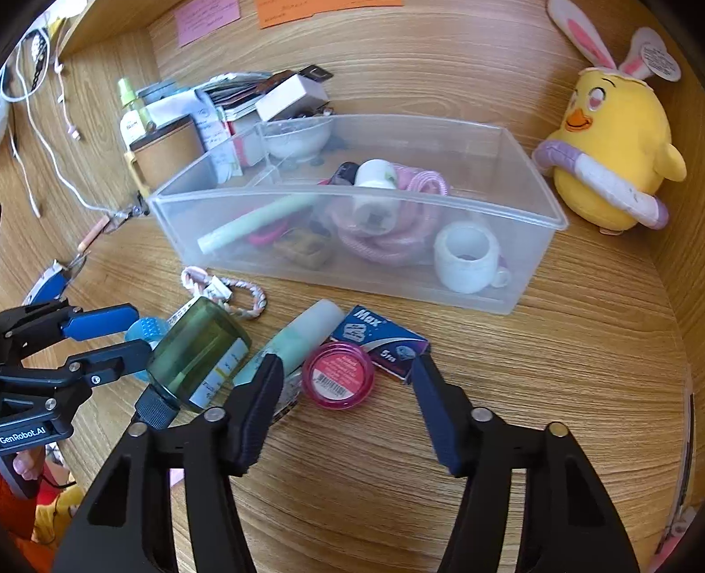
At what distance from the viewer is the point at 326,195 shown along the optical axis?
0.404 ft

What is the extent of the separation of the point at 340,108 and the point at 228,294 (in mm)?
310

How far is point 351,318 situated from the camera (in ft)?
0.507

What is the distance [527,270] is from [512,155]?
0.354 ft

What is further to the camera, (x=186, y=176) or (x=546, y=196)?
(x=186, y=176)

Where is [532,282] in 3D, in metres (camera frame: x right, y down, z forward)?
(0.129, -0.004, 0.167)

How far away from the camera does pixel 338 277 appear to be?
0.560ft

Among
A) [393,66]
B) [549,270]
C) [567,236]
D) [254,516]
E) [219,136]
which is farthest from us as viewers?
[219,136]

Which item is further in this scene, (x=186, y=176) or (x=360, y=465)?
(x=186, y=176)

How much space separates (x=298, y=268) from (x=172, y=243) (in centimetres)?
11.3

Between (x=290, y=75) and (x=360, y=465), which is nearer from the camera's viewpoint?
(x=360, y=465)

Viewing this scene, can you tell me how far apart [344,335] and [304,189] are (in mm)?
78

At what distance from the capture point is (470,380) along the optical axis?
5.06 inches

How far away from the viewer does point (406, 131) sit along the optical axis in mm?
224

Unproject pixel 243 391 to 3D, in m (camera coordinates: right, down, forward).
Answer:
(-0.036, 0.035, 0.083)

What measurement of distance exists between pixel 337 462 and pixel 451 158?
0.843 ft

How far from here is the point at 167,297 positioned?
7.66 inches

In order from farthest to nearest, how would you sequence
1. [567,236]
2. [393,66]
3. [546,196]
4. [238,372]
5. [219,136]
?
[219,136] > [393,66] > [567,236] > [238,372] > [546,196]

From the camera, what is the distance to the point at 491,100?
0.844ft

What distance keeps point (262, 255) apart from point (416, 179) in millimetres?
138

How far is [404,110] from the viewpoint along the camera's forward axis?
1.018ft

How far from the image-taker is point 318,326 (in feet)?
0.480

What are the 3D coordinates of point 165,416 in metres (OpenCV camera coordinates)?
(-0.092, 0.063, 0.101)
